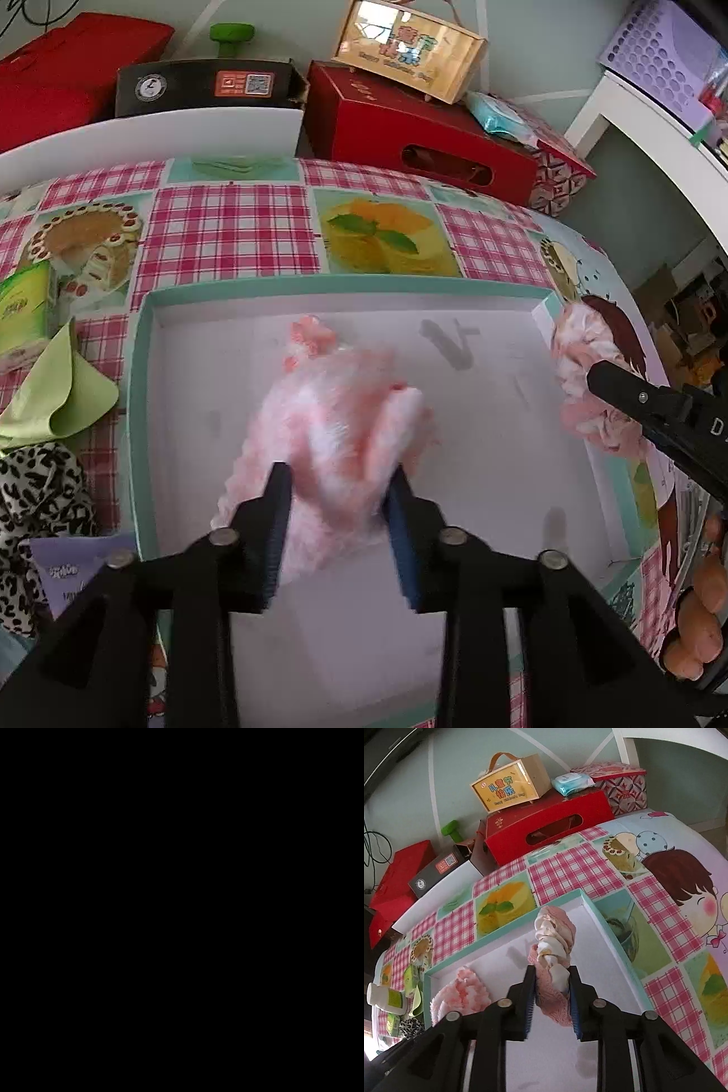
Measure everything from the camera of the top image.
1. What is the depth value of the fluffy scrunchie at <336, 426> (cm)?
11.2 cm
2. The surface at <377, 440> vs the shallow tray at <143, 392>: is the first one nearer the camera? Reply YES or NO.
YES
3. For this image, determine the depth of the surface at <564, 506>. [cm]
19.6 cm
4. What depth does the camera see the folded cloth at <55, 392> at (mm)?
122 mm
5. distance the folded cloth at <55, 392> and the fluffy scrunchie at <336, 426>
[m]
0.147 m
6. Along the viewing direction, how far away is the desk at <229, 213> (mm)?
226 mm
